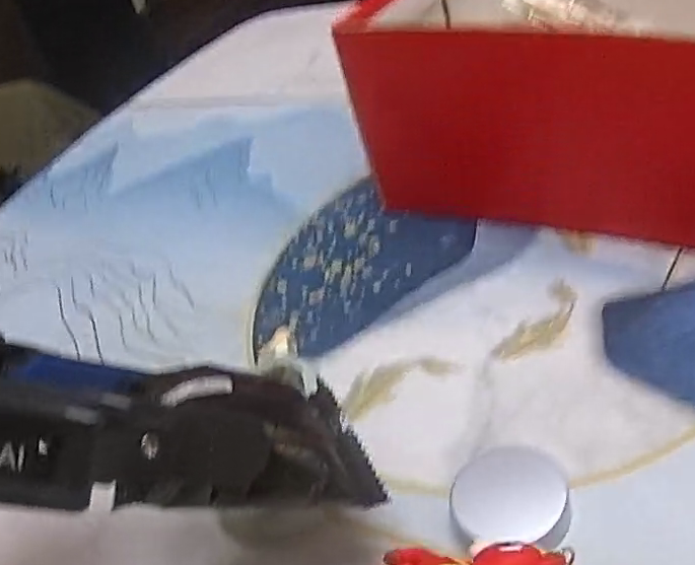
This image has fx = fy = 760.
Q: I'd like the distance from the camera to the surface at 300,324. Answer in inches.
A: 13.9 inches
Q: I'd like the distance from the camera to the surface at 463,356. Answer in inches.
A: 12.1 inches
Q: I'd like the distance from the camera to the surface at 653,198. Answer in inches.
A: 12.1 inches
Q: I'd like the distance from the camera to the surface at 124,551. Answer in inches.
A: 11.1 inches
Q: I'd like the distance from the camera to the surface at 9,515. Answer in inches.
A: 12.4 inches
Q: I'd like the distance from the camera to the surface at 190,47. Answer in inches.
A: 108.2 inches
